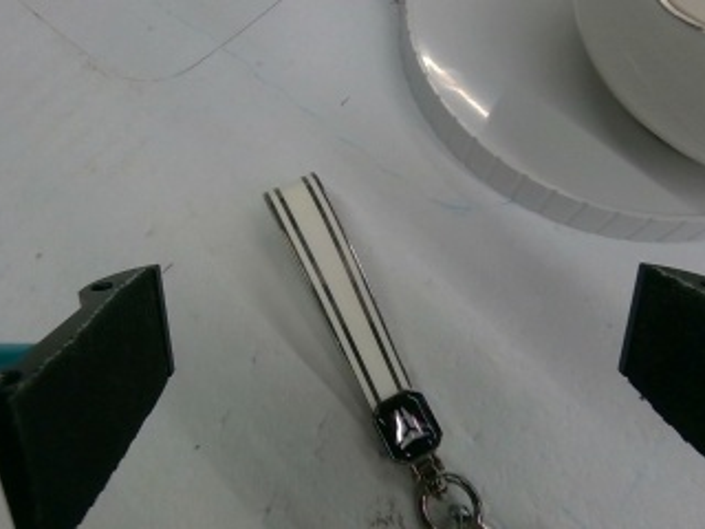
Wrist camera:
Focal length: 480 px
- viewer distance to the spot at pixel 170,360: 9.5cm
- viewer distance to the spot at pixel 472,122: 16.0cm
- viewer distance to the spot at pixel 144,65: 18.5cm
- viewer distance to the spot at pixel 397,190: 16.6cm
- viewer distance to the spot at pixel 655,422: 14.0cm
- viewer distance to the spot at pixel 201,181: 16.6cm
